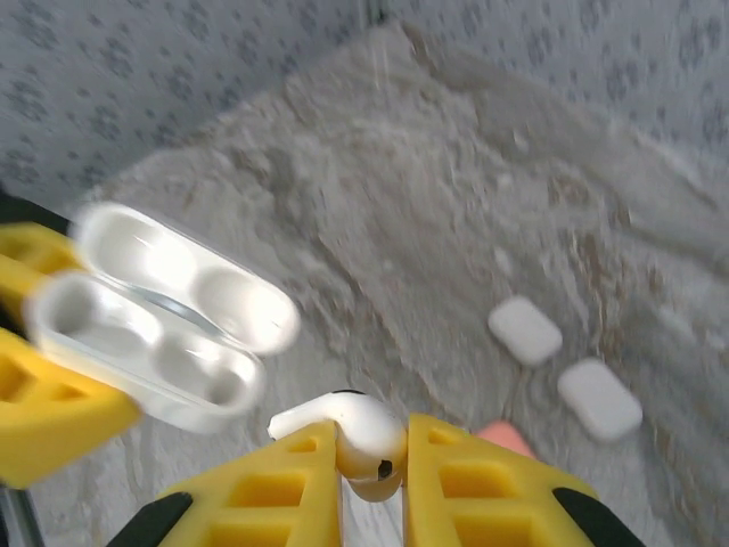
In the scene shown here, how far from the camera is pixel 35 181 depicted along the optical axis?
1.884 ft

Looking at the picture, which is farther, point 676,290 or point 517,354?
point 676,290

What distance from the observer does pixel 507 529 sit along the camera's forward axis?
59 mm

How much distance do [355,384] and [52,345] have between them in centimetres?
29.9

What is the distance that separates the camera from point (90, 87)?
55.2cm

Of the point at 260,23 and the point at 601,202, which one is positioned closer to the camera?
the point at 601,202

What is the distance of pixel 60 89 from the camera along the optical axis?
532 millimetres

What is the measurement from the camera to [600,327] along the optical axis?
0.389m

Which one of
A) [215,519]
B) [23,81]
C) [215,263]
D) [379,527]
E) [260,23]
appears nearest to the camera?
[215,519]

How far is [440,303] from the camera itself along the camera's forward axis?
42.0 cm

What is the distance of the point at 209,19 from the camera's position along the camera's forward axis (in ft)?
1.962

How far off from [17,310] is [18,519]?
339 millimetres

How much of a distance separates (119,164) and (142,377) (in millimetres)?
631

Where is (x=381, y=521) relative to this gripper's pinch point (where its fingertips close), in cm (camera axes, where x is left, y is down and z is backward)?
(-0.9, 14.7, -23.1)

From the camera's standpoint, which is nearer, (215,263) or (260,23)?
(215,263)

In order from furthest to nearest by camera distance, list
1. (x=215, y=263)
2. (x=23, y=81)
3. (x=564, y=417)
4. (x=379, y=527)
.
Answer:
(x=23, y=81) > (x=564, y=417) > (x=379, y=527) > (x=215, y=263)

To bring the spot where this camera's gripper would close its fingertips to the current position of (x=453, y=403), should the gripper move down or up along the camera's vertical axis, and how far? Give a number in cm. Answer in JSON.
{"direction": "down", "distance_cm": 7.3}

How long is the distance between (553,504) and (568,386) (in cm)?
32.5

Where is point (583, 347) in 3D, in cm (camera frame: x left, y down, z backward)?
(-18.7, 6.4, -38.1)

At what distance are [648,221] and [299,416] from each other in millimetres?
468

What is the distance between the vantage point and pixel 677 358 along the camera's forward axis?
36.7 centimetres

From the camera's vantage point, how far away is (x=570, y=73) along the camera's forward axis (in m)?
0.562

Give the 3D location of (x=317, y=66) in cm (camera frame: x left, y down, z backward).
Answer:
(7.4, -30.8, -66.2)

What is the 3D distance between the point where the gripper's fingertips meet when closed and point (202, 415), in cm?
4.9

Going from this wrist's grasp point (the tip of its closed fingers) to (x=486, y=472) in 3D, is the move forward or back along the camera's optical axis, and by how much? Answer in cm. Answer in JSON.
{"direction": "back", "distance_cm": 2.2}

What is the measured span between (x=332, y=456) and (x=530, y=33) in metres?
0.643

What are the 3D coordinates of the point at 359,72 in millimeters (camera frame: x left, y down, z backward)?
(11, -291, -644)
